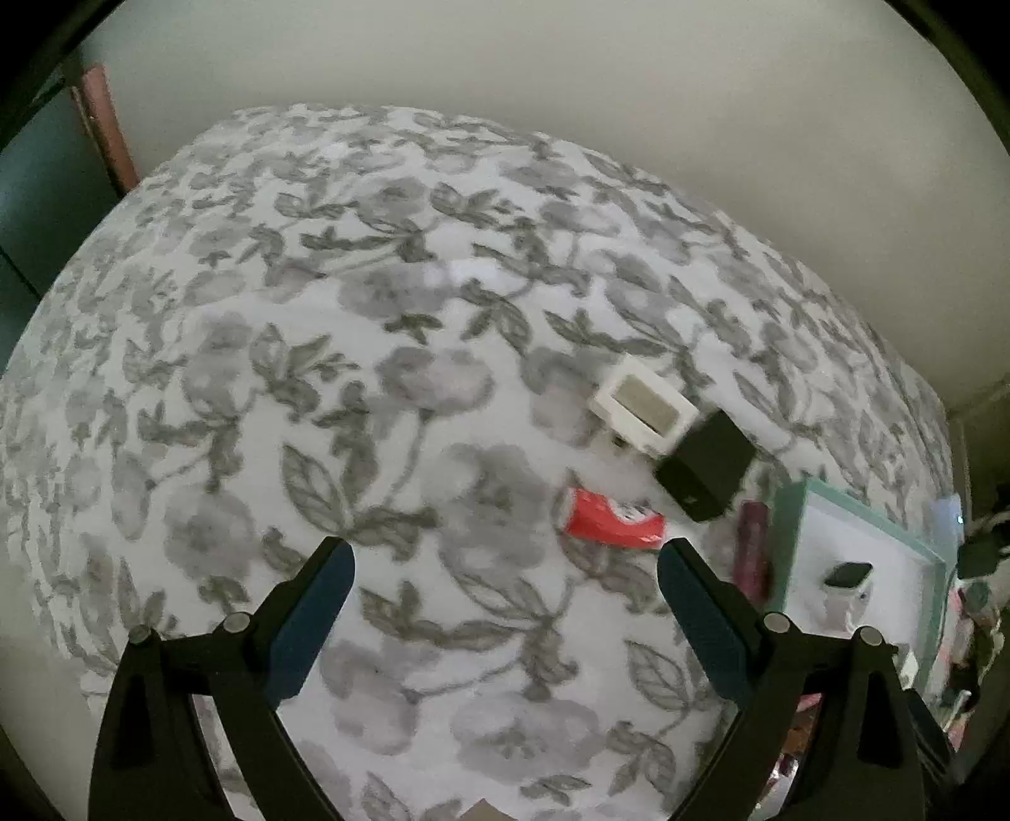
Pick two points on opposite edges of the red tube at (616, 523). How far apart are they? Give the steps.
Actual size ≈ 2.1 cm
Edge pixels: (610, 546), (622, 504)
Apparent size = √((622 − 610)² + (546 − 504)²) = 44 px
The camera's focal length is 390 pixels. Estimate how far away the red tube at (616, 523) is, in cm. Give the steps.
Depth = focal length × actual size / apparent size = 390 × 2.1 / 44 = 18.6 cm
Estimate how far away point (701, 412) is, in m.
0.225
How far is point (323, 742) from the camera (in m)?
0.138
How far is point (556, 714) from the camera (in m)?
0.159
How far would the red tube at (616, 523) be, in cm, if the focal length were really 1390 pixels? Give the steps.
Depth = focal length × actual size / apparent size = 1390 × 2.1 / 44 = 66.3 cm
